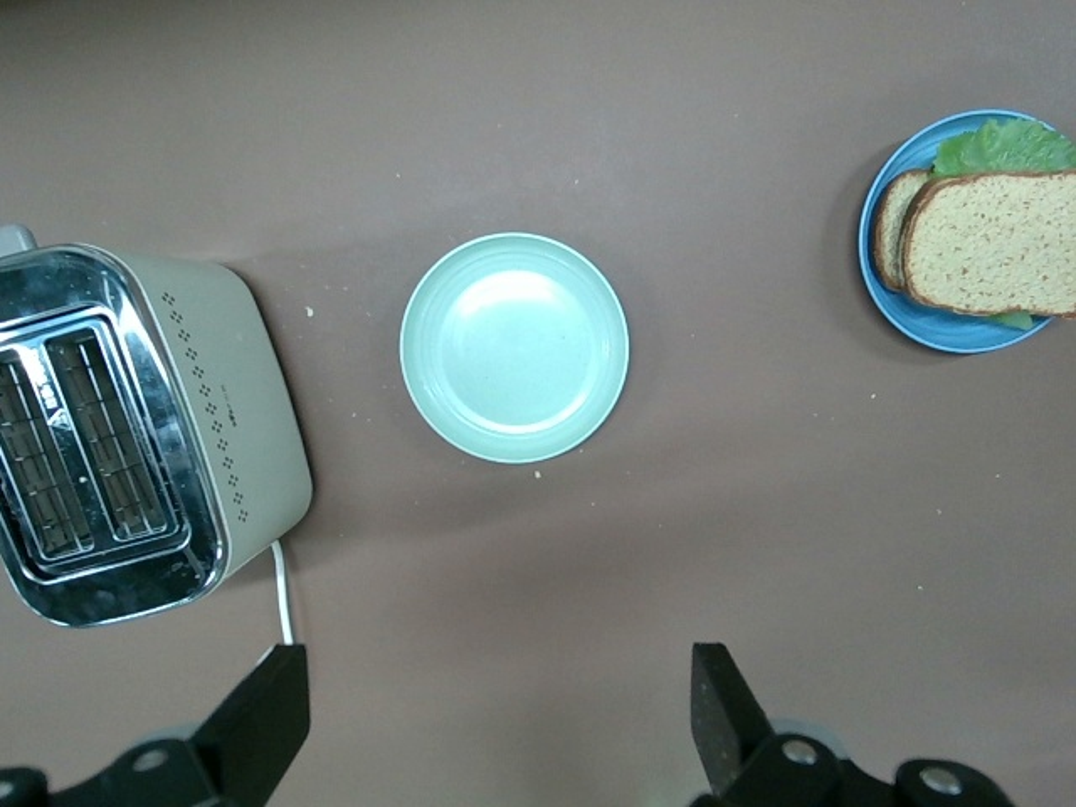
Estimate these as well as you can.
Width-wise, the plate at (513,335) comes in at 198mm.
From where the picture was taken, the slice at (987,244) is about 514mm away.
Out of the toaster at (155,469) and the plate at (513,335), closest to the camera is the toaster.
